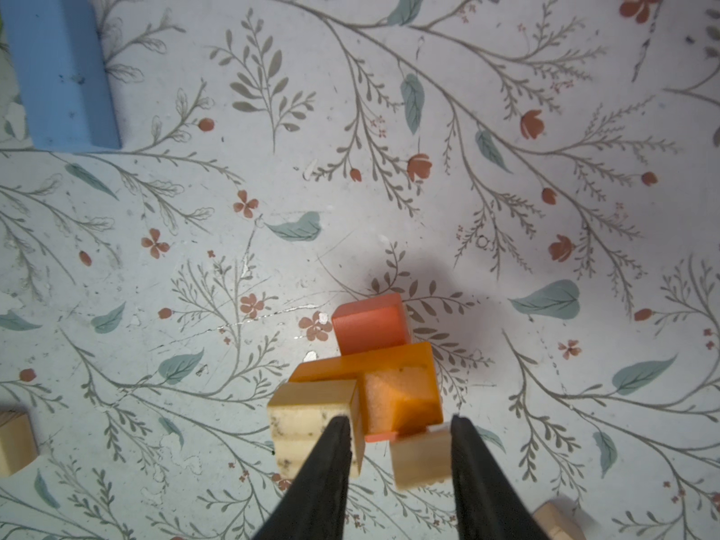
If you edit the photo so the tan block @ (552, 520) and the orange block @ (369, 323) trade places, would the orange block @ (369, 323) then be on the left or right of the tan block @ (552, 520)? right
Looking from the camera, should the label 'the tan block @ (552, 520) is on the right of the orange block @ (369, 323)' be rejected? no
